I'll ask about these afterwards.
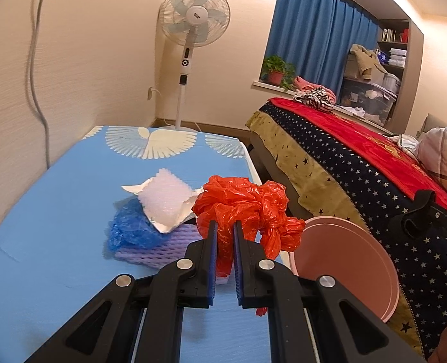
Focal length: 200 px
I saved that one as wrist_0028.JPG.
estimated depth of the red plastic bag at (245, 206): 134 mm
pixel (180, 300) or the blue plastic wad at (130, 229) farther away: the blue plastic wad at (130, 229)
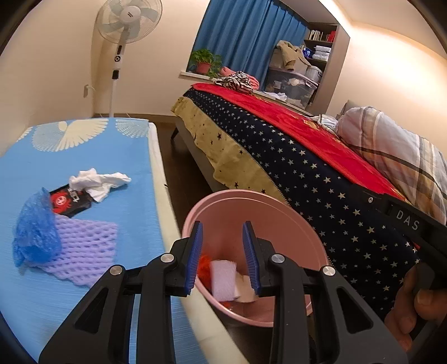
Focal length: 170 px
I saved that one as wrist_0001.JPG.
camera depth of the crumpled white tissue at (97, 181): 201 mm
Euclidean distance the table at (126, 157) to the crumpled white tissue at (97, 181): 108 mm
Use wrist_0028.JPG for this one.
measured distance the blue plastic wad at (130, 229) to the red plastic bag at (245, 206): 154 mm
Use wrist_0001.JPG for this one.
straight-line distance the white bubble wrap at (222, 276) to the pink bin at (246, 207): 155 mm
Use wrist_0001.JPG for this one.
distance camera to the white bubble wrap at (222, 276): 325 mm
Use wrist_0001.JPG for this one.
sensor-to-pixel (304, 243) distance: 299 mm
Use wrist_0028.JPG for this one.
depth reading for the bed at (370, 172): 366 mm
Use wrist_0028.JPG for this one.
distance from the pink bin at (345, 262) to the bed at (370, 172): 217 mm
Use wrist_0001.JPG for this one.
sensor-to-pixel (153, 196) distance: 239 mm
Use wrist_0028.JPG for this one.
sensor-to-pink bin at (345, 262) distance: 365 mm
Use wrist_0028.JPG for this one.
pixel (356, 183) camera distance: 401 mm
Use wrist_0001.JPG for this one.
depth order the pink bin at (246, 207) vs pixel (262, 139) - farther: pixel (262, 139)
